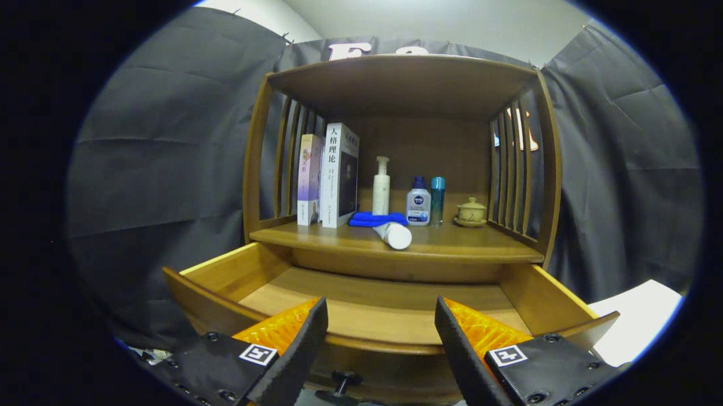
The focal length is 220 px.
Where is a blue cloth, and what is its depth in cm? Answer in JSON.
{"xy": [362, 219], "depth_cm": 50.7}
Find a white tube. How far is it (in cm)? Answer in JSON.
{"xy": [395, 234], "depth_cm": 32.7}
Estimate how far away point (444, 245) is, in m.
0.362
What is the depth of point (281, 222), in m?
0.470
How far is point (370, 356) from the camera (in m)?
0.131
